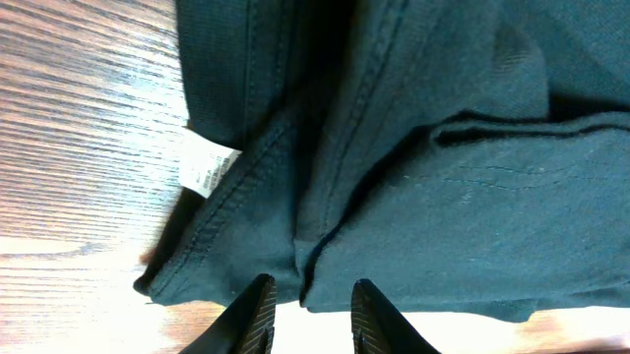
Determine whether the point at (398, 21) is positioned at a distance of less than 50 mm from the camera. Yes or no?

no

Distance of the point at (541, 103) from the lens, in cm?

10.5 cm

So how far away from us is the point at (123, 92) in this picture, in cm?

9.3 cm

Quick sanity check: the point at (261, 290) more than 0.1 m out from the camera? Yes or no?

no

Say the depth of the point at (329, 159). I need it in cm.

10.3 cm

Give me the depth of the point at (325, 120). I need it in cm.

9.6 cm

